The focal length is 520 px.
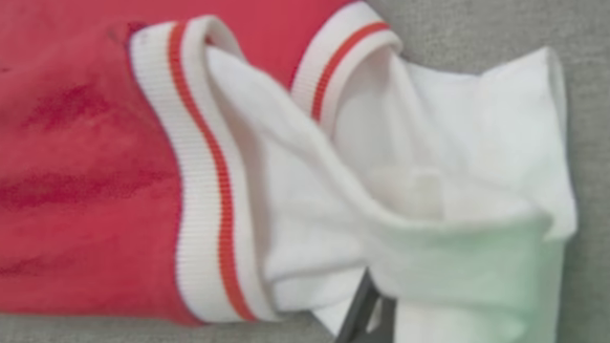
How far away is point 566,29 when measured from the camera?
13.1 cm

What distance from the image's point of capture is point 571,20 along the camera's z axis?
132mm

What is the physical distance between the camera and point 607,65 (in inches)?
4.76

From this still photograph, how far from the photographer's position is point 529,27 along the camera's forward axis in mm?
137

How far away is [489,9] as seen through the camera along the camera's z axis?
0.146m

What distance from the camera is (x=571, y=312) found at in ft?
0.319
